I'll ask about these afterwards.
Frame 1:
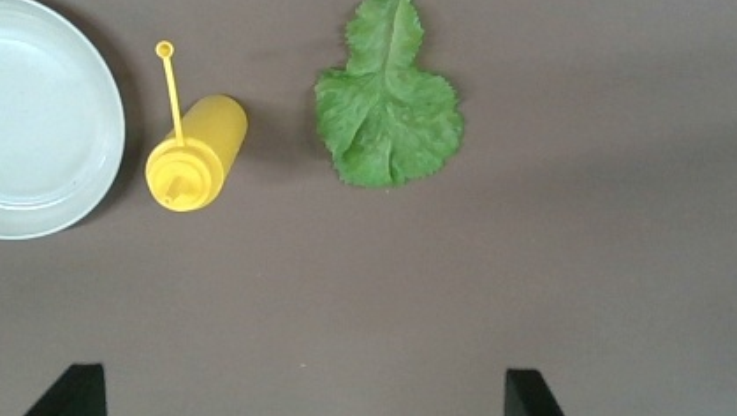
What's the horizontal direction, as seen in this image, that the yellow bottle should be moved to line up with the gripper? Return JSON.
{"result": "right"}
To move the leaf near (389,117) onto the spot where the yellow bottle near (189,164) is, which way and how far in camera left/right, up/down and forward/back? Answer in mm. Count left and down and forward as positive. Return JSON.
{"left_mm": 125, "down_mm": 32, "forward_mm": -131}
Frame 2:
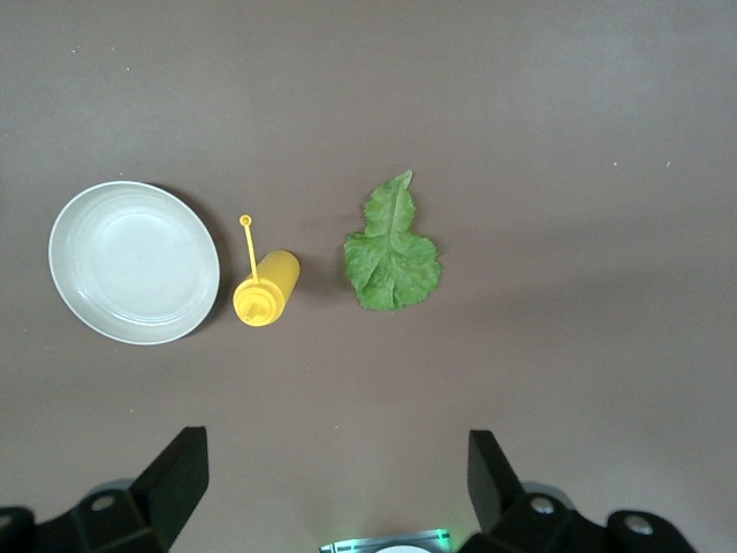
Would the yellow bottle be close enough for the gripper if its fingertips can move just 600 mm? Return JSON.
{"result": true}
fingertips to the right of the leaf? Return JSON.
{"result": false}
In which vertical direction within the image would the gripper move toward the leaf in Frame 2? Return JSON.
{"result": "up"}
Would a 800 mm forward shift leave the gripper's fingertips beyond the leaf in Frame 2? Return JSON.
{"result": true}
